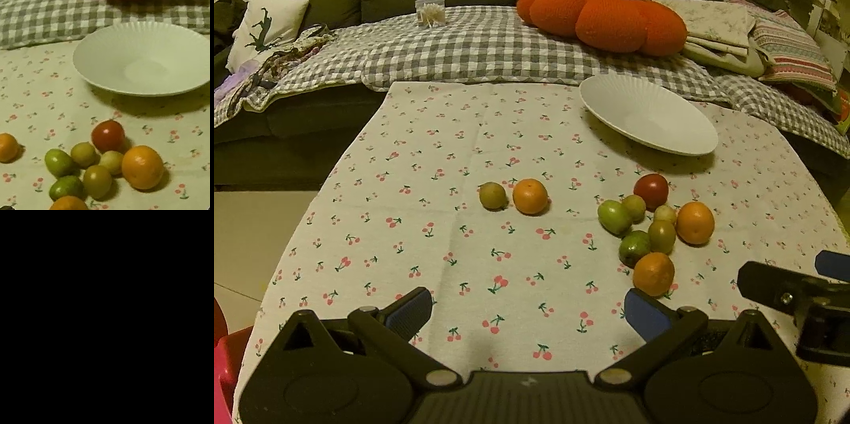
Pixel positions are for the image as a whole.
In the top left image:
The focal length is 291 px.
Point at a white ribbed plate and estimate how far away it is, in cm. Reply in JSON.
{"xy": [147, 57], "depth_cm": 45.7}
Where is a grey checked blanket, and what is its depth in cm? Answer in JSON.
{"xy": [54, 10], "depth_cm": 54.4}
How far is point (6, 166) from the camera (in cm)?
33.7
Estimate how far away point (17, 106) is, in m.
0.421
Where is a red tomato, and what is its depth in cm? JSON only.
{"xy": [107, 135], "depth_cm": 31.3}
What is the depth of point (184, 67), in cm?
41.7
